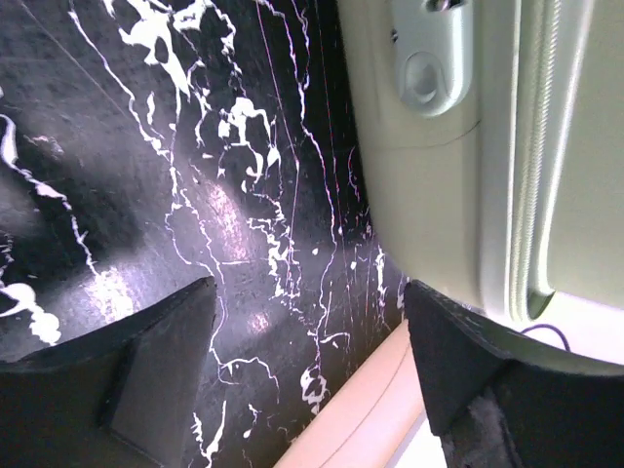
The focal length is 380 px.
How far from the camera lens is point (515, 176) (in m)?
0.158

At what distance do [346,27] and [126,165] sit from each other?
130 mm

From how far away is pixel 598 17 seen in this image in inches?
5.27

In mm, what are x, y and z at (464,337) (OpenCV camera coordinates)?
(36, 24, 89)

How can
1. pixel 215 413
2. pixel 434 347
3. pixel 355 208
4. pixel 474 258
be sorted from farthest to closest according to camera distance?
pixel 355 208, pixel 215 413, pixel 474 258, pixel 434 347

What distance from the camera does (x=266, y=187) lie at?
0.681 ft

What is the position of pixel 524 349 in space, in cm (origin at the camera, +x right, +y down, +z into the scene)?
(4.4, 2.3, 7.9)

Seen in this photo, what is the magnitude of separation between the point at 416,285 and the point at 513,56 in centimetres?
9.3

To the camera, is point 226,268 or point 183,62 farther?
point 226,268

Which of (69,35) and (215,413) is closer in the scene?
(69,35)

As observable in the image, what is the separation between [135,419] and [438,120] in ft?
0.532

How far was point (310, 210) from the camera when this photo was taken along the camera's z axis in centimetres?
23.8

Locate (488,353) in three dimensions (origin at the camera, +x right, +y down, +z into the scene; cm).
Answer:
(3.6, 2.4, 7.7)

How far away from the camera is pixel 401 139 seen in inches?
7.60

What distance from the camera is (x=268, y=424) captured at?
259mm

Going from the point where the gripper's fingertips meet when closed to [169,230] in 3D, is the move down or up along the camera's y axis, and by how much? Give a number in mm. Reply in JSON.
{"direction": "up", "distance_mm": 22}

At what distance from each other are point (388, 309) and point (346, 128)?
17.9 cm

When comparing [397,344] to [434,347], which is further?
[397,344]

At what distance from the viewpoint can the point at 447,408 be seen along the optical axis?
0.328 feet

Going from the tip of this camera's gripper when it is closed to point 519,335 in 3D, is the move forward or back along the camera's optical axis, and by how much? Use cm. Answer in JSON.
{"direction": "back", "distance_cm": 5.9}

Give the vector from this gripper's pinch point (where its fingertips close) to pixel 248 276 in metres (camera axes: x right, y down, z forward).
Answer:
(-0.035, 0.002, 0.064)

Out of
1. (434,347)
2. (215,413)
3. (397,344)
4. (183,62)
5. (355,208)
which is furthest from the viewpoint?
(397,344)

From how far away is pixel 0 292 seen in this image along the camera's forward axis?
0.130 m

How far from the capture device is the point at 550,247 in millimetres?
190

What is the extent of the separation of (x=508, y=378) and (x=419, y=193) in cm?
13.8

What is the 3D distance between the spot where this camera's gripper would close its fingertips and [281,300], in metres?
0.093
